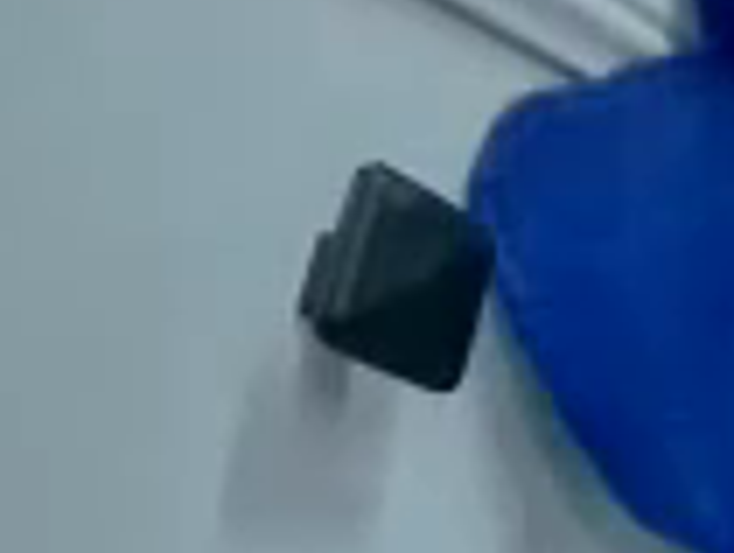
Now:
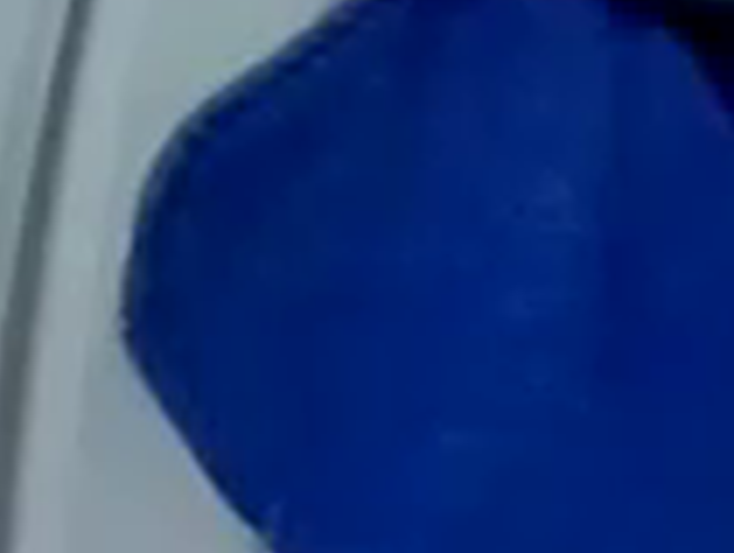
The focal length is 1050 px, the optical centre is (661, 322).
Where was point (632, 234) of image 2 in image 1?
moved
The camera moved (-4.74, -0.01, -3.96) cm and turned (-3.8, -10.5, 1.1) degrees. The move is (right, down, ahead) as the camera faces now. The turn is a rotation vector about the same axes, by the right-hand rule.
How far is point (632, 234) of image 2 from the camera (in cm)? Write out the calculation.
Same point in image 1: it moved, so can't triangulate
Depth ≈ 14.5 cm
